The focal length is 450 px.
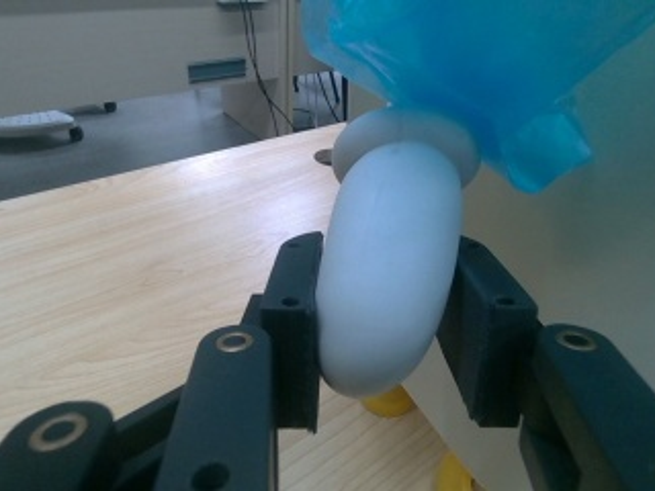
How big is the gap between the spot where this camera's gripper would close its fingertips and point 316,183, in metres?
0.38

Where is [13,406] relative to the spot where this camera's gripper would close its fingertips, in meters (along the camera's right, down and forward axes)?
(-0.192, 0.085, 0.143)

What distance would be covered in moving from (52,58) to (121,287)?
1209mm

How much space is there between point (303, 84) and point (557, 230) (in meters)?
2.37

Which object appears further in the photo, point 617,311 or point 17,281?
point 17,281

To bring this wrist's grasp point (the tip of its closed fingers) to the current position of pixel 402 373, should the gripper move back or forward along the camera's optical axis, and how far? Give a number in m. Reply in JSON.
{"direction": "back", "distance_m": 0.035}

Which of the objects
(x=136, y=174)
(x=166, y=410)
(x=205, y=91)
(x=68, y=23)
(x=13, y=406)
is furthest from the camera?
(x=205, y=91)

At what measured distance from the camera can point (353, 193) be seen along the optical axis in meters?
0.09

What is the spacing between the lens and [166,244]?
38.4cm

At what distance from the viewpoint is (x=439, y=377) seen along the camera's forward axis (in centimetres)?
19.2

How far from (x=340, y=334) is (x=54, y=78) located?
149.9cm

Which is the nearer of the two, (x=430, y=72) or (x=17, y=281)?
(x=430, y=72)

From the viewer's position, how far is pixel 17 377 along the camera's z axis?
0.890 feet

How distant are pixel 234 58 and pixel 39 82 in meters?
0.59

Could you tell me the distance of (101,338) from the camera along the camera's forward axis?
0.983 ft

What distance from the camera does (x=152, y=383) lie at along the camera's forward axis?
273mm

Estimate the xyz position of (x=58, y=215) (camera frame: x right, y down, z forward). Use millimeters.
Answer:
(-247, -27, 410)

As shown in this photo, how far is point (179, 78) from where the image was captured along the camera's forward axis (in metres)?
1.46

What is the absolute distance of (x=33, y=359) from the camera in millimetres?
283

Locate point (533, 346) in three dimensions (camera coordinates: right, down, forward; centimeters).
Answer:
(3.4, 1.7, 7.3)

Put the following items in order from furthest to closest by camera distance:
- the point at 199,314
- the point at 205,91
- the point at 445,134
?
1. the point at 205,91
2. the point at 199,314
3. the point at 445,134

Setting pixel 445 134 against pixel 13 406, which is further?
pixel 13 406

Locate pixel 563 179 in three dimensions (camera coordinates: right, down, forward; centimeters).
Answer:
(5.5, -1.5, 10.2)

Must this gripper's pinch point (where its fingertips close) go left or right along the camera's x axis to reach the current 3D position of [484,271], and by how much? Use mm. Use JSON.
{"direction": "right", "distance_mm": 19}

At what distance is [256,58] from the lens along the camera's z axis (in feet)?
5.13

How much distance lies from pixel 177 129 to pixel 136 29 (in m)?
0.68

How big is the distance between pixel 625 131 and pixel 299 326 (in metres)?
0.07
